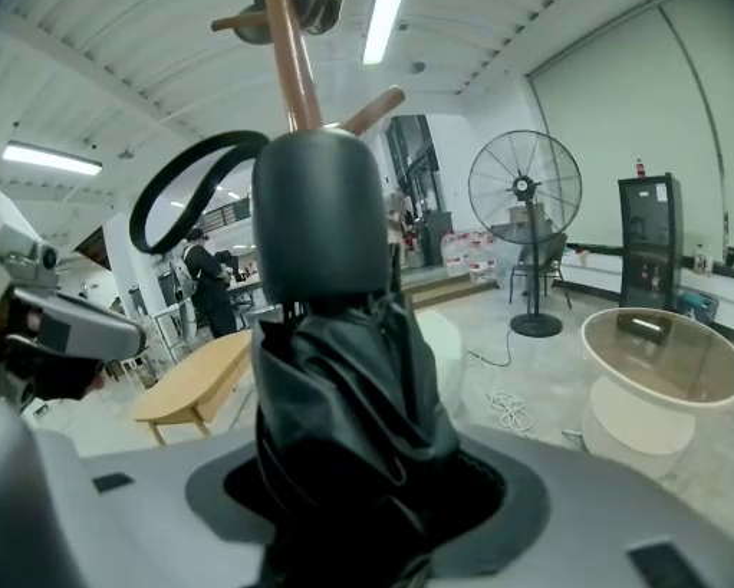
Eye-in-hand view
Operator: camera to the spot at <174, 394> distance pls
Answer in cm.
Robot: 71.7 cm
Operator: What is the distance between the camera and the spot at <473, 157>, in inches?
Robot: 119.1 in
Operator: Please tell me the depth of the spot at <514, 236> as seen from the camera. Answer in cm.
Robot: 139.2 cm
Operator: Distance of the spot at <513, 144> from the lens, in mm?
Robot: 1172 mm
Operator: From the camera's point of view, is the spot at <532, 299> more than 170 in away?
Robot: no
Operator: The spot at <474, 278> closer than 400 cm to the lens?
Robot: yes
